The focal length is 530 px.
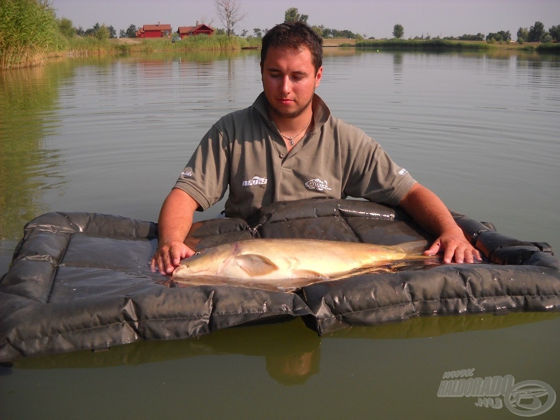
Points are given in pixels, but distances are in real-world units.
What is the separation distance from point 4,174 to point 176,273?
5.44m

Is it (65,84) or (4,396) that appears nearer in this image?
(4,396)

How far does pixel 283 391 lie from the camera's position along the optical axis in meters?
2.93

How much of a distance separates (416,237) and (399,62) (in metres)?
33.3

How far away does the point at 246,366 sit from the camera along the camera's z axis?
10.3ft

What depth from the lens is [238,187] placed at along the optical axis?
15.5ft

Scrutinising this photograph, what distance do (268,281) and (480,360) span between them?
1.43 metres

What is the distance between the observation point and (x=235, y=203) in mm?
4887

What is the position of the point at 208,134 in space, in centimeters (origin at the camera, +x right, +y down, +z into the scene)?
(-64, -68, 471)

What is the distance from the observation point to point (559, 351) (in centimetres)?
328

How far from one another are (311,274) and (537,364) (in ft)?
4.96

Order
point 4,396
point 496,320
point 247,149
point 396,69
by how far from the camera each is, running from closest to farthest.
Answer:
point 4,396, point 496,320, point 247,149, point 396,69

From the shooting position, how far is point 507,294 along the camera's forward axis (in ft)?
11.7

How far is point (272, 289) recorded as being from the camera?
3598mm

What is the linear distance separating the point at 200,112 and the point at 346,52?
4613 cm

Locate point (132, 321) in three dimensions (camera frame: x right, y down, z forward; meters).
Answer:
(-0.88, 0.67, 3.15)

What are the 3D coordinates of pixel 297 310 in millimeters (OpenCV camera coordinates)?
(110, 619, 3250)

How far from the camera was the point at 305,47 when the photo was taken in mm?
4348

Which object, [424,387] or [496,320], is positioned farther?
[496,320]

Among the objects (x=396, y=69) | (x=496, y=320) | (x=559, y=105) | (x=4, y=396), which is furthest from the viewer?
(x=396, y=69)

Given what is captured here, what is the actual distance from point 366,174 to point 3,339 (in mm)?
3184

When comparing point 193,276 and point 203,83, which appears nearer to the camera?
point 193,276

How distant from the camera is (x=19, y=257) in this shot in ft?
12.4
